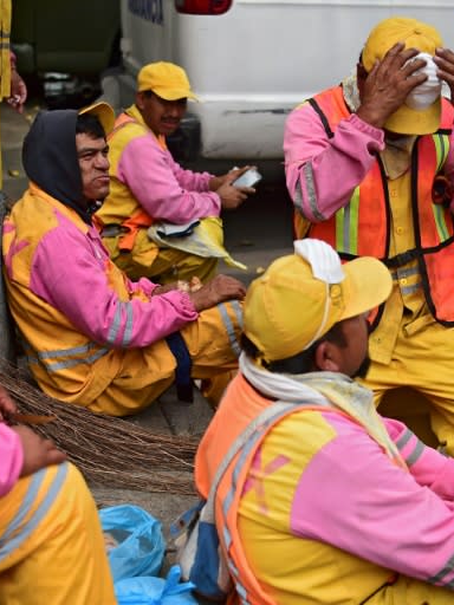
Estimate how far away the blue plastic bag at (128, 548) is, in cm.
353.1
